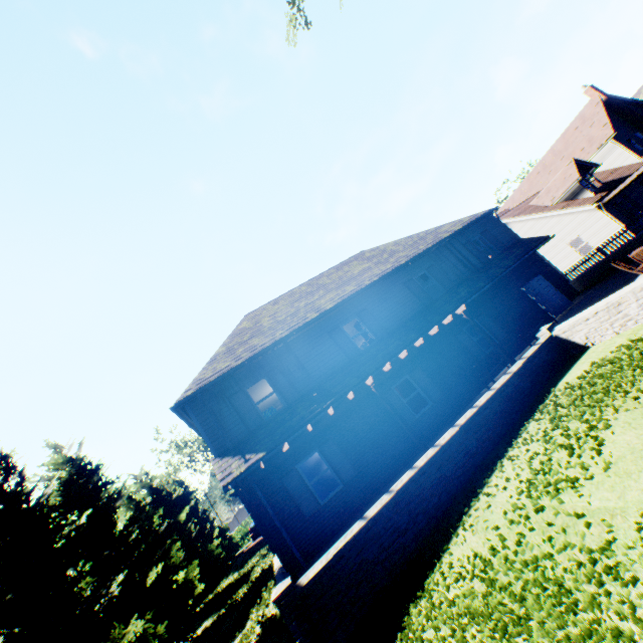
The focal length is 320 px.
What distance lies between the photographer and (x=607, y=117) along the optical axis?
1098 inches

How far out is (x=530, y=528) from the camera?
189 inches

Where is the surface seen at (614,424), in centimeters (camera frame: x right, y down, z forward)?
(484, 170, 531)

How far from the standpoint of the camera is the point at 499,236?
19234 mm

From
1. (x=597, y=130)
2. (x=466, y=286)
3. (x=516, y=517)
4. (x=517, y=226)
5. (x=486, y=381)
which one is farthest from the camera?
(x=597, y=130)

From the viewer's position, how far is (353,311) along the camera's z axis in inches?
597

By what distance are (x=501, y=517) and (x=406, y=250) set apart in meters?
15.3

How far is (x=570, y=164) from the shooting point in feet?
78.7

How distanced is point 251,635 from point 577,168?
3215 centimetres

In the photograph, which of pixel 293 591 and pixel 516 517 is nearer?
pixel 516 517

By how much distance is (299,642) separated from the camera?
570 cm

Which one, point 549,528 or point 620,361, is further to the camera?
point 620,361

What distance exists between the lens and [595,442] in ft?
17.4

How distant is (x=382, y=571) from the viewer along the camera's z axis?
21.0 feet

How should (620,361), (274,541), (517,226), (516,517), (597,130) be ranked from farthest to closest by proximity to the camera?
(597,130) → (517,226) → (274,541) → (620,361) → (516,517)

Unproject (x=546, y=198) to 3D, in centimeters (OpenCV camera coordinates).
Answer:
(1805, -989, 2584)

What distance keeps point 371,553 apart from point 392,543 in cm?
49

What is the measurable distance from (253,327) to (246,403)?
5.31 metres

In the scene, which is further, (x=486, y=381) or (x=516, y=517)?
(x=486, y=381)

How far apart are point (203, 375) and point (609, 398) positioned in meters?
12.6

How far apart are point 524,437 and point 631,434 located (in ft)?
8.25

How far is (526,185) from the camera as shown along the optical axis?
3747 cm

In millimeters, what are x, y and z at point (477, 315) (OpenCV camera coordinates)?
(7836, -277, 16125)
